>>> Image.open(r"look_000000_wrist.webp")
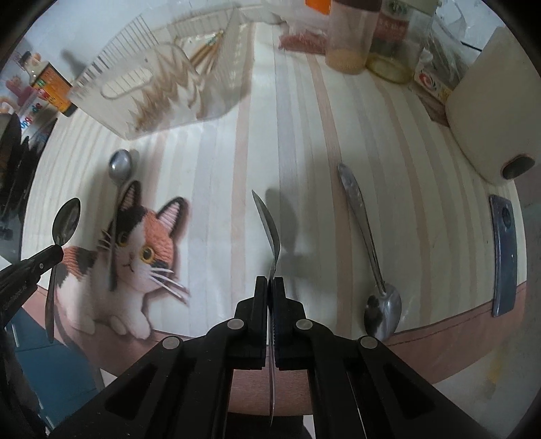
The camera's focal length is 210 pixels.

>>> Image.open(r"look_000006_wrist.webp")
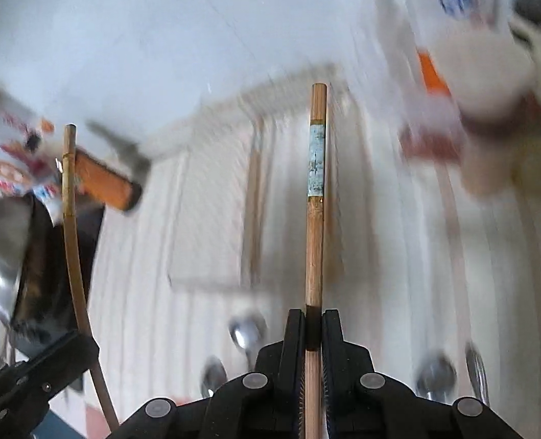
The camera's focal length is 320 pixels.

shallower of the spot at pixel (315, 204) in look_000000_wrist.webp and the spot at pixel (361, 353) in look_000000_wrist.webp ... The spot at pixel (361, 353) in look_000000_wrist.webp
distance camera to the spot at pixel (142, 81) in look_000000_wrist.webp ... 11.7 cm
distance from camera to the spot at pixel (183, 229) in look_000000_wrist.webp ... 17.2 cm
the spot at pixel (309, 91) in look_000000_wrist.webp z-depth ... 19.0 cm
